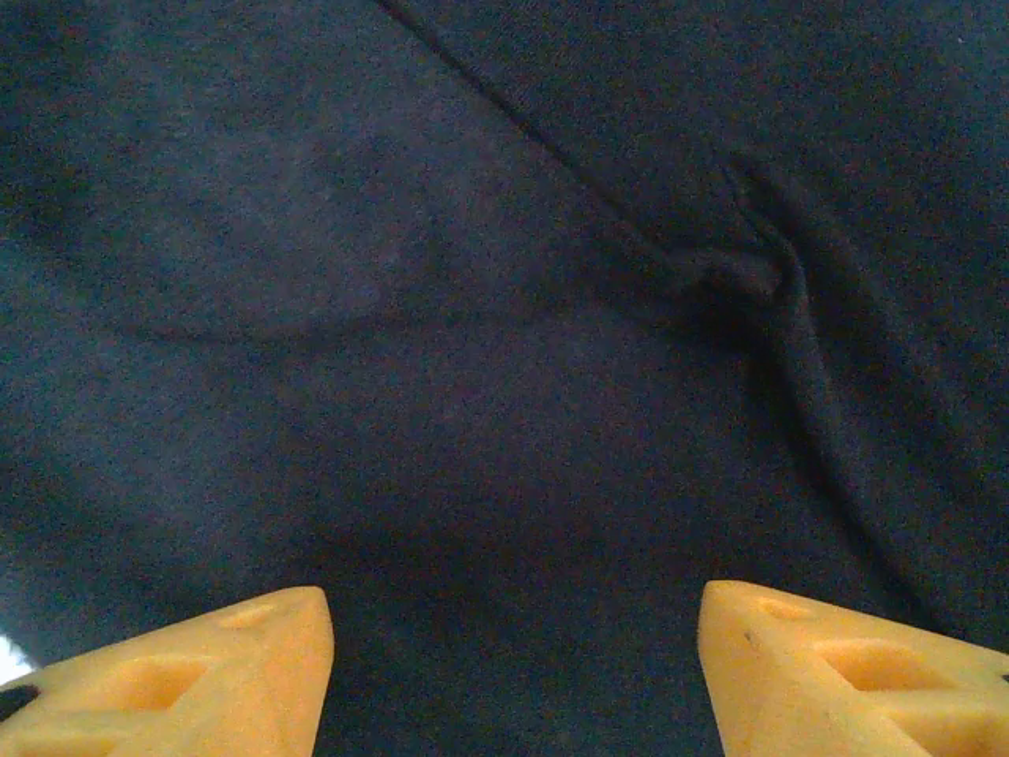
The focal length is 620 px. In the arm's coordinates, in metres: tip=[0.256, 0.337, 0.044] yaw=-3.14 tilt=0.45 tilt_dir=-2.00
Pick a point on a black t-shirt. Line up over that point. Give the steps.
Black t-shirt: pixel (506, 324)
Where the gripper would land: (490, 563)
Gap right in the image ≈ 0.004 m
Gap up in the image ≈ 0.045 m
Image right, in the arm's axes = (cos(yaw), sin(yaw)) = (cos(-3.14), sin(-3.14)) = (-1.000, -0.002)
Image up, in the arm's axes = (-sin(yaw), cos(yaw)) = (0.002, -1.000)
Move = gap right × image right + gap up × image up = 0.004 × (-1.000, -0.002) + 0.045 × (0.002, -1.000) = (-0.004, -0.045) m
Goal = tip + move = (0.256, 0.337) + (-0.004, -0.045) = (0.252, 0.292) m
Distance to move = √((-0.004)² + (-0.045)²) = 0.045 m
Lined up to begin with (within 0.02 m)? 0.045 ≥ 0.02, so no
